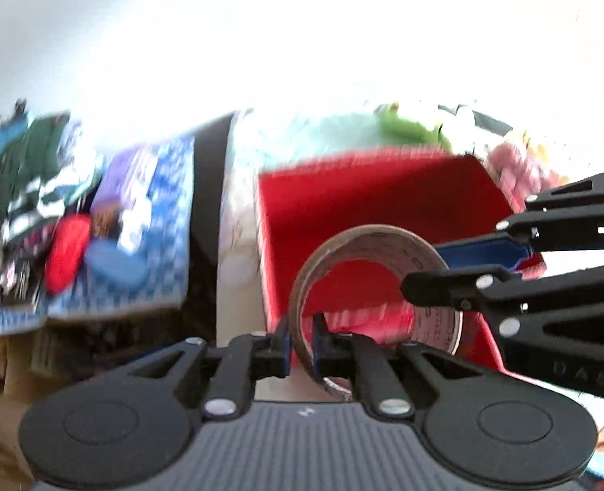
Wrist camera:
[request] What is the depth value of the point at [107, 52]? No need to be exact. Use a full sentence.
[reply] The point at [107, 52] is at a depth of 46 cm.
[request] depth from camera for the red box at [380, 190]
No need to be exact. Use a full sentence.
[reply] The red box at [380, 190] appears at a camera distance of 39 cm.
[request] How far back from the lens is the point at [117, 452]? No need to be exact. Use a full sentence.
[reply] Judging by eye, the point at [117, 452] is 4 cm from the camera.
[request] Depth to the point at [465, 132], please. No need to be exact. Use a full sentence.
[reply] Along the camera's viewing axis, the point at [465, 132] is 51 cm out.
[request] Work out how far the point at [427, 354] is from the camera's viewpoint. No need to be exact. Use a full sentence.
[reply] The range from the camera to the point at [427, 354] is 8 cm.
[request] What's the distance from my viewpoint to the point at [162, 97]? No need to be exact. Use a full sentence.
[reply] The camera is separated from the point at [162, 97] by 60 cm.
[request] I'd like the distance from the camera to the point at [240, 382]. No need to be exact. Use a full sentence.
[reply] The depth of the point at [240, 382] is 7 cm.
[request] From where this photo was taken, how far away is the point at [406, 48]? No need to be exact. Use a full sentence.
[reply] Seen from the camera, the point at [406, 48] lies at a depth of 58 cm.
